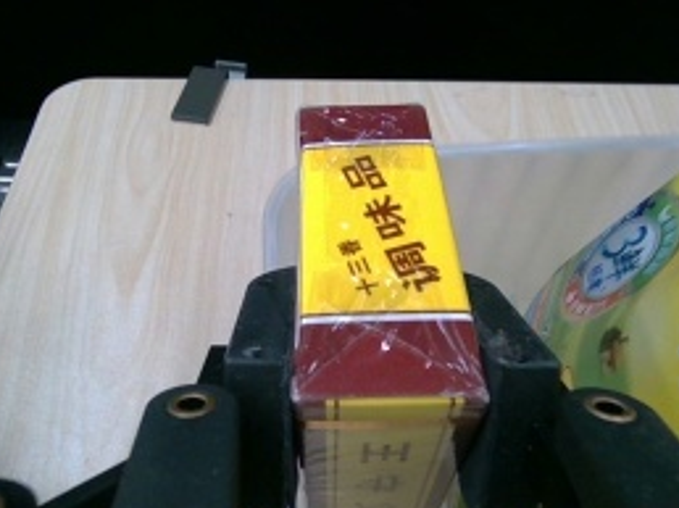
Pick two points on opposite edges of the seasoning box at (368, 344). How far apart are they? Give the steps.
Real size ≈ 2.4 cm
Opposite edges: (295, 347), (476, 342)
Apparent size = √((476 - 295)² + (347 - 342)²) = 181 px
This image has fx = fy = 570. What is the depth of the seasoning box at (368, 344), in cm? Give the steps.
Depth = focal length × real size / apparent size = 570 × 2.4 / 181 = 7.6 cm
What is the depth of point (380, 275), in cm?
8.0
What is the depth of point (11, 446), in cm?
21.0
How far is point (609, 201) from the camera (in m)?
0.20
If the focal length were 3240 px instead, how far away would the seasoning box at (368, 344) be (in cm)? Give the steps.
Depth = focal length × real size / apparent size = 3240 × 2.4 / 181 = 43.0 cm
